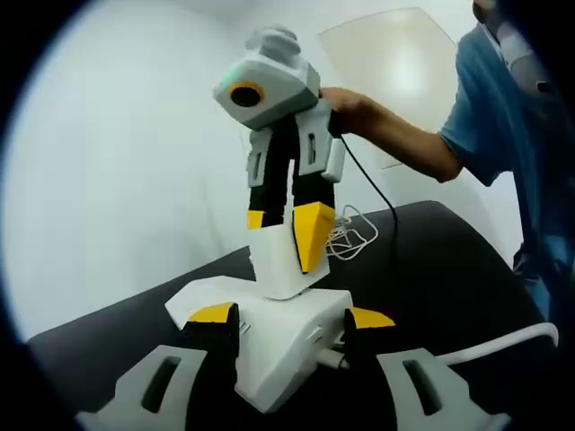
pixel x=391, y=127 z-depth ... 17.5cm
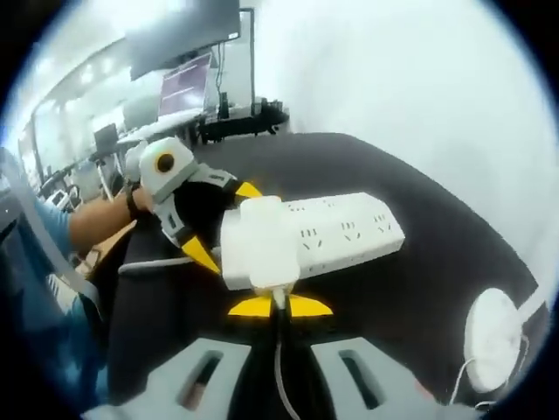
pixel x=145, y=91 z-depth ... 175.4cm
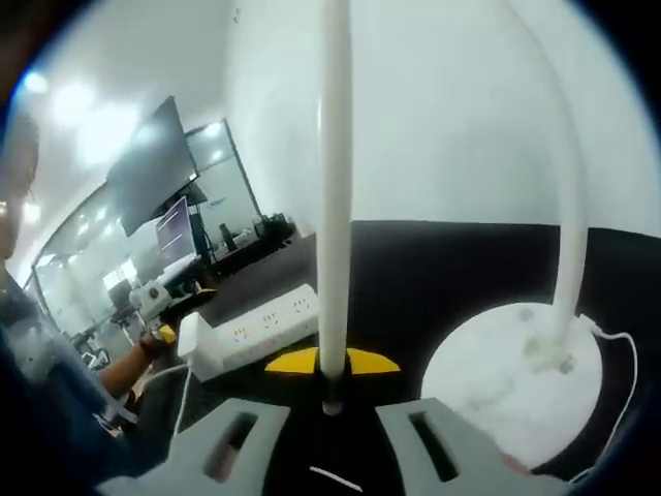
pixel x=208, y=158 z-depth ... 245.9cm
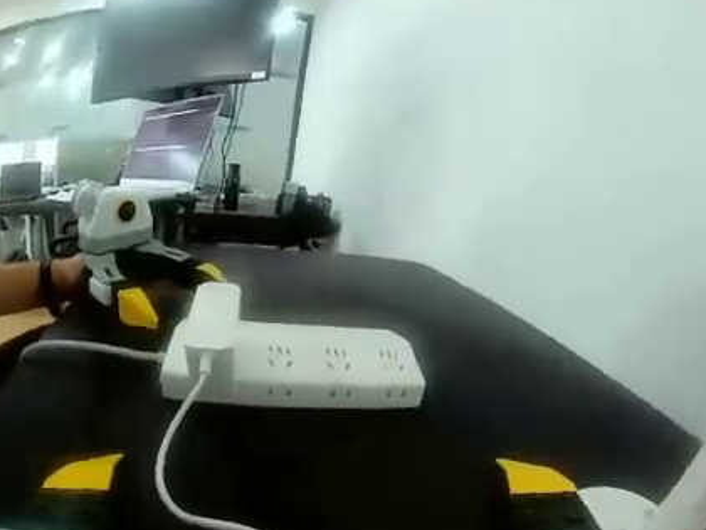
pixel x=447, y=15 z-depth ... 80.9cm
